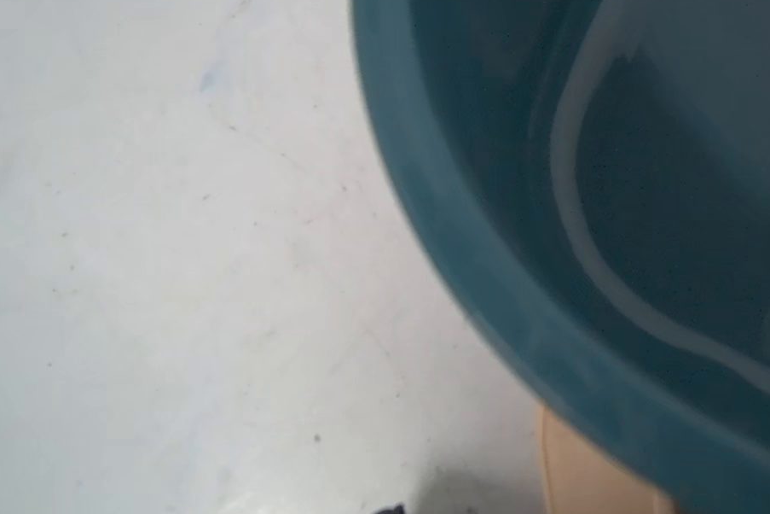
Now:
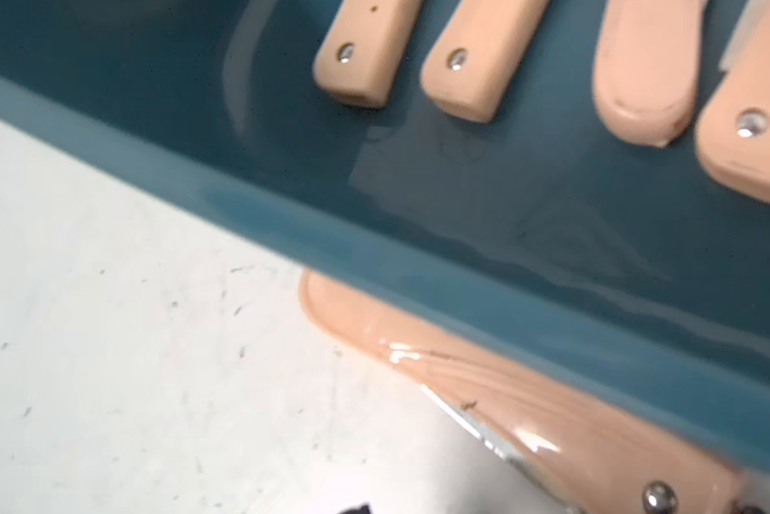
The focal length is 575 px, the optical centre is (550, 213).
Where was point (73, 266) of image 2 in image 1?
[260, 419]
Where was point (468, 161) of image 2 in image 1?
out of view
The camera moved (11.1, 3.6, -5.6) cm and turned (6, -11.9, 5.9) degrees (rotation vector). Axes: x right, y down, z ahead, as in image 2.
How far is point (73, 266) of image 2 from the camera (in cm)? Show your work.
In image 1: (260, 419)
Lens distortion: small, but non-square pixels can throw off triangulation
Depth by eye ~ 16.5 cm
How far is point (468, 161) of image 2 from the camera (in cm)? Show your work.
In image 1: out of view, so can't triangulate
Depth by eye ~ 13.5 cm
